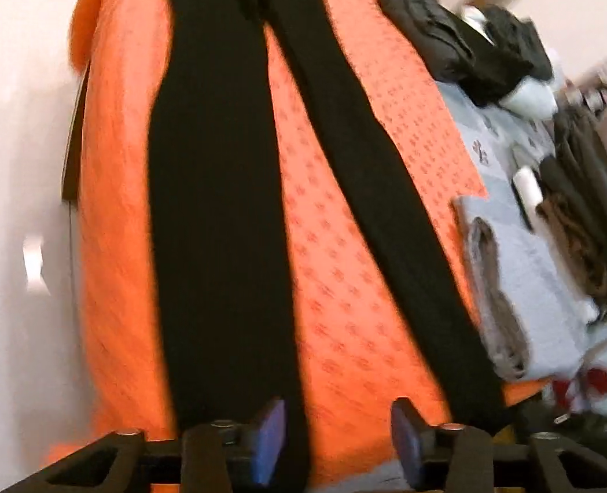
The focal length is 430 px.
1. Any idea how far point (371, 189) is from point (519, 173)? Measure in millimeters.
Around 369 mm.
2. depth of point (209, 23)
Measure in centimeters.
Estimated at 40.4 cm.
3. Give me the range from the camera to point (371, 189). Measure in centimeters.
41.2 cm.
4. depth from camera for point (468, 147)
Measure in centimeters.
Roughly 63.0 cm.
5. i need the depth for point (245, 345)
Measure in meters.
Maybe 0.270 m.
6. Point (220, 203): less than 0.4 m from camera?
yes
